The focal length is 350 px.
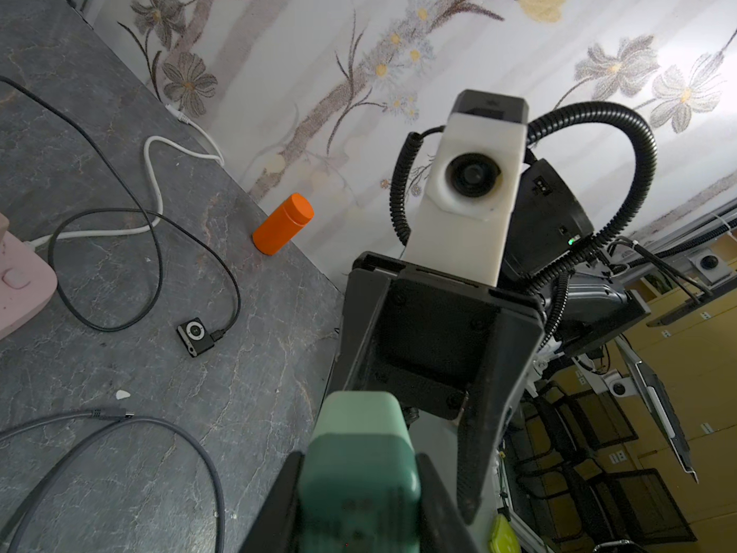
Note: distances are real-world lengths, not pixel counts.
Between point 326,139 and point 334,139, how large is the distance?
0.017 m

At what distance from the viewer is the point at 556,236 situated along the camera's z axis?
0.218 metres

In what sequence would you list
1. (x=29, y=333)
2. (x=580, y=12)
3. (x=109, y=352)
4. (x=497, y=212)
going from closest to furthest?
(x=497, y=212) → (x=29, y=333) → (x=109, y=352) → (x=580, y=12)

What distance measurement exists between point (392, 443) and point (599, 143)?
0.769 m

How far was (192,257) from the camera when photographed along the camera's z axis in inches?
19.93

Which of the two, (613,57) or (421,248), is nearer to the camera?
(421,248)

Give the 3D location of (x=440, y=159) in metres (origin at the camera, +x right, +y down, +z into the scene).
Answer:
(0.029, -0.044, 0.143)

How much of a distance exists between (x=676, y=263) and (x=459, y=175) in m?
0.809

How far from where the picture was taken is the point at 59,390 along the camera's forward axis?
1.002 feet

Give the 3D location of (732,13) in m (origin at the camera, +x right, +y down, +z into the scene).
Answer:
(0.560, -0.380, 0.561)

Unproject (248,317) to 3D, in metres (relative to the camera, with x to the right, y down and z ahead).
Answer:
(-0.183, 0.059, 0.534)

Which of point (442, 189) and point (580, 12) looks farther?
point (580, 12)

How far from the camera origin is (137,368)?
367 mm

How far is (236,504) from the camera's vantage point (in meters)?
0.378

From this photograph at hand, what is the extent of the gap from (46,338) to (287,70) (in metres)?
0.561

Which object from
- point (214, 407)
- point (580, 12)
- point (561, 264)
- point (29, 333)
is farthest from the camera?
point (580, 12)

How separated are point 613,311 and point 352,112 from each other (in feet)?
1.752

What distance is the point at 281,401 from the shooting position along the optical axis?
1.652 ft

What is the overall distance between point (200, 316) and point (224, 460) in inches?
6.80

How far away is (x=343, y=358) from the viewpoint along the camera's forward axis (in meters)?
0.140

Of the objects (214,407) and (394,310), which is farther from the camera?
(214,407)

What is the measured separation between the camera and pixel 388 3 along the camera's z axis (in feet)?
1.963

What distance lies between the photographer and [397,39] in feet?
2.046
